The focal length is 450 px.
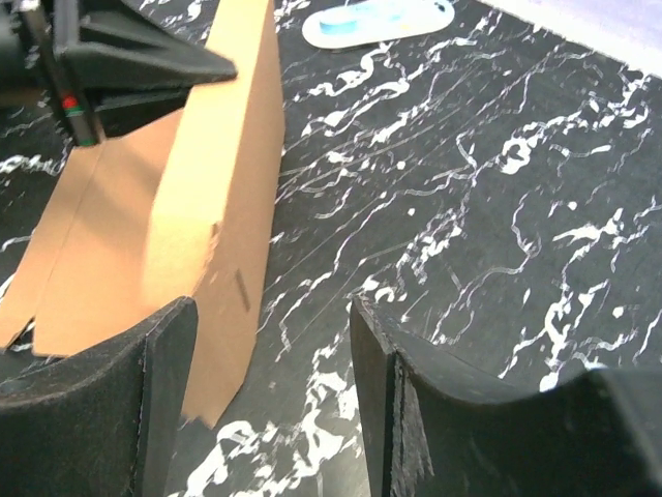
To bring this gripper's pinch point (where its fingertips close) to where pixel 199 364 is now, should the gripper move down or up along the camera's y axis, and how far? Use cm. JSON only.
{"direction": "down", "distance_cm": 3.8}

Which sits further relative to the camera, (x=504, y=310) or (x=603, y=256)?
(x=603, y=256)

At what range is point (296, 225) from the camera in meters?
0.350

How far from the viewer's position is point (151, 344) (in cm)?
9.7

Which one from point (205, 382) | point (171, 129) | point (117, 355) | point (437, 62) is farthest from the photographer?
point (437, 62)

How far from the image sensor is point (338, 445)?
266 mm

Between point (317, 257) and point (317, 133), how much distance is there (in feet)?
0.426

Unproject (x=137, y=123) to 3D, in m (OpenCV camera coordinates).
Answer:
(-0.108, -0.069, 0.242)

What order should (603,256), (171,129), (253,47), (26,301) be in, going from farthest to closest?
(171,129) → (603,256) → (26,301) → (253,47)

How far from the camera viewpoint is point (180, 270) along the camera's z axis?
185 mm

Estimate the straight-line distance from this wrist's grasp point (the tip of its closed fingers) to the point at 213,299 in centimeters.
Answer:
6.6

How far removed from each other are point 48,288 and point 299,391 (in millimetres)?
201

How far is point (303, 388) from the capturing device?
283mm

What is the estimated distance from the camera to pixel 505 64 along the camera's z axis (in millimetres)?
459

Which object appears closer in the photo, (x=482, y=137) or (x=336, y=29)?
(x=482, y=137)

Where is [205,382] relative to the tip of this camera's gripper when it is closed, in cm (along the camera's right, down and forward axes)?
(-4.6, 5.1, 8.1)

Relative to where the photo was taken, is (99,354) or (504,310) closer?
(99,354)

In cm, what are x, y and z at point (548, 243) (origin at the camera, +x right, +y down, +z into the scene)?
(16.1, -0.3, 34.6)

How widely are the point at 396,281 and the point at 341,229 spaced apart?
5.9 cm

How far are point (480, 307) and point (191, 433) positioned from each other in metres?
0.207

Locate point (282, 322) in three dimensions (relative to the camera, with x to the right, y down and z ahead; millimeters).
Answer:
(-34, 51, 307)

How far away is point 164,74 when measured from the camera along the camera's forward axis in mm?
222

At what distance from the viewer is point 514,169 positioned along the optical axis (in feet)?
1.265

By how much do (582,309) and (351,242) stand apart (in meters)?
0.165

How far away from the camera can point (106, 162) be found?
1.246 ft

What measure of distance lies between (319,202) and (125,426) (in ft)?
0.954

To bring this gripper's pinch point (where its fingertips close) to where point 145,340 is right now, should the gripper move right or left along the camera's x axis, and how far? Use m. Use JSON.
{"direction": "left", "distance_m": 0.021}
